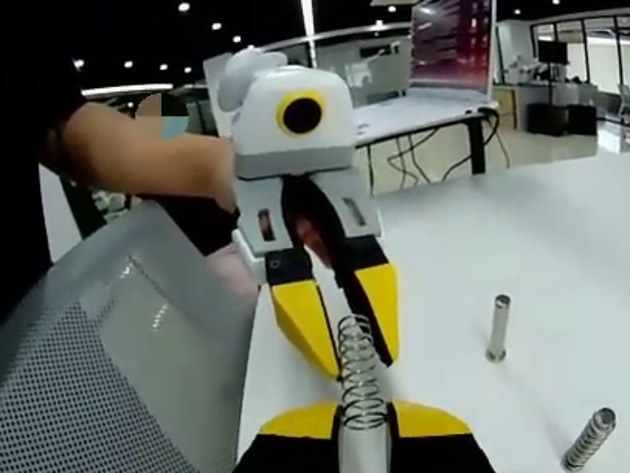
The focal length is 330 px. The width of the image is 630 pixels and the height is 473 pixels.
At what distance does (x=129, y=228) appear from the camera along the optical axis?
276mm

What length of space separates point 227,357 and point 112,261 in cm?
14.0

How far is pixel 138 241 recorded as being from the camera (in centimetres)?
28.0

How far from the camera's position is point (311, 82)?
0.166 meters

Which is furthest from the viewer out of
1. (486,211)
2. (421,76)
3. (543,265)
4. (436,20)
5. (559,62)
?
(559,62)

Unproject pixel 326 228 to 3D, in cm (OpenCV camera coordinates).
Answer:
(0.7, -0.5, 20.4)

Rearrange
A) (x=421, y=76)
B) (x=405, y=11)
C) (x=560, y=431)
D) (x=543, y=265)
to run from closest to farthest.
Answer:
(x=560, y=431), (x=543, y=265), (x=421, y=76), (x=405, y=11)

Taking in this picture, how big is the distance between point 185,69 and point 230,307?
251.11 inches

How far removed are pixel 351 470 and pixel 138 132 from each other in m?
0.360

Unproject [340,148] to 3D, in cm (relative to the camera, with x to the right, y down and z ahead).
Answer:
(1.5, -5.4, 19.4)

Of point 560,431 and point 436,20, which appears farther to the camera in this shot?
point 436,20

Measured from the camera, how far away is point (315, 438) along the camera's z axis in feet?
0.257

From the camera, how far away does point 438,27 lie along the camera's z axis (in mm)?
548

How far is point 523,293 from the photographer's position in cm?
27.3

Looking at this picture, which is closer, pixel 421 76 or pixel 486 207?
pixel 486 207

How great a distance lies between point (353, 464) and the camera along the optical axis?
174mm

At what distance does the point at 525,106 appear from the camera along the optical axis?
3.917m

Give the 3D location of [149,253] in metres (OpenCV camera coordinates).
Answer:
(-0.158, 0.014, 0.286)

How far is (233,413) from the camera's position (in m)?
0.251

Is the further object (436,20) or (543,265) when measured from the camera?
(436,20)

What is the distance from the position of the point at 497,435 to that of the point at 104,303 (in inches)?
11.74

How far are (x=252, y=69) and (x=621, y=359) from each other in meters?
0.340

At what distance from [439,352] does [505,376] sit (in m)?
0.059
